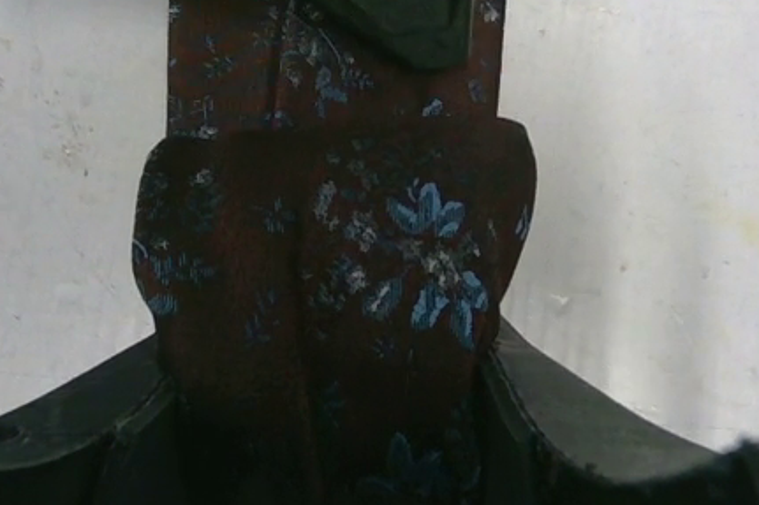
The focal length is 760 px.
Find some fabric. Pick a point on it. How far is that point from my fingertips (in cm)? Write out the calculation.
Where the fingertips would meet: at (353, 295), depth ≈ 14.9 cm
Fabric: at (335, 212), depth ≈ 10.4 cm
Forward = object depth − fingertip depth = 10.4 − 14.9 = -4.5 cm
Right of the fingertips ≈ -0.1 cm
Down from the fingertips ≈ -1.6 cm
Distance = √(forward² + right² + down²) = √((-4.5)² + (-0.1)² + (-1.6)²) = 4.8 cm
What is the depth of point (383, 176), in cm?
10.6
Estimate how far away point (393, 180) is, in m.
0.105
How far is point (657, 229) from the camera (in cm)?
16.9
